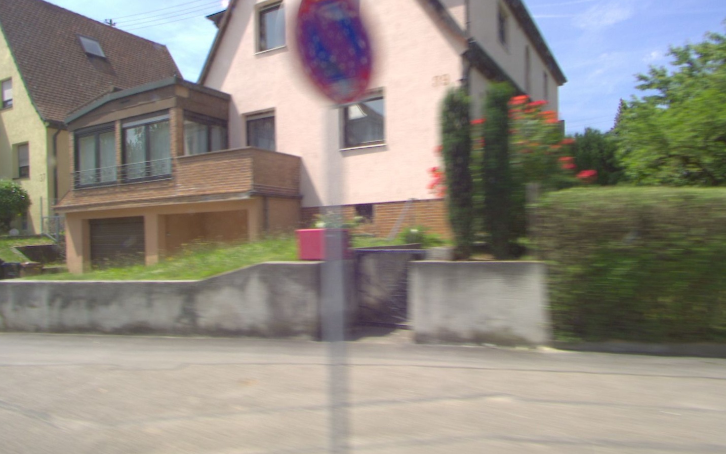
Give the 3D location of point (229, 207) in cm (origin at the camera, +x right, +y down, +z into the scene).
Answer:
(-322, -45, 1194)

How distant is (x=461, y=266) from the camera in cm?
571

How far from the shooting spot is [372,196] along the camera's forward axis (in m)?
11.9

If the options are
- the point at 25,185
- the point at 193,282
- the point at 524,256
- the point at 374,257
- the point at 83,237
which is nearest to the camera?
the point at 193,282

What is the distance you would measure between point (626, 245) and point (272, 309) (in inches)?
161

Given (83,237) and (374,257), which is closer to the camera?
(374,257)

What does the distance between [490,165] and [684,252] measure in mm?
2170

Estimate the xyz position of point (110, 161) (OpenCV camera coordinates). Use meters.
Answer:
(-7.30, -1.81, 14.31)

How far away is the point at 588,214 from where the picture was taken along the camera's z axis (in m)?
5.41

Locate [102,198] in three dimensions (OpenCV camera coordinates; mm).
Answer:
(-7423, -776, 14088)

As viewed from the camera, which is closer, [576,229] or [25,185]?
[576,229]

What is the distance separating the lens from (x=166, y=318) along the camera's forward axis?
251 inches

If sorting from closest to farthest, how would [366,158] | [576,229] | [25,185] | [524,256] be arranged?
[576,229], [524,256], [366,158], [25,185]

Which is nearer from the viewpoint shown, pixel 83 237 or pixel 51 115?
pixel 83 237

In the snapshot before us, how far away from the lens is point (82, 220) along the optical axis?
15.0m

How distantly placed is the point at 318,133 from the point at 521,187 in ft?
23.0

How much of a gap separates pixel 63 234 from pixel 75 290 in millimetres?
12087

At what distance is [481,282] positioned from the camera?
5647 mm

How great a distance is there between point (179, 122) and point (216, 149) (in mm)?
1665

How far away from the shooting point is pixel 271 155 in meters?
11.9

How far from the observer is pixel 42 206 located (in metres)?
19.3

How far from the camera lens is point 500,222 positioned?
19.5 feet

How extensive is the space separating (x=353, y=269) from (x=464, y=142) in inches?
85.8
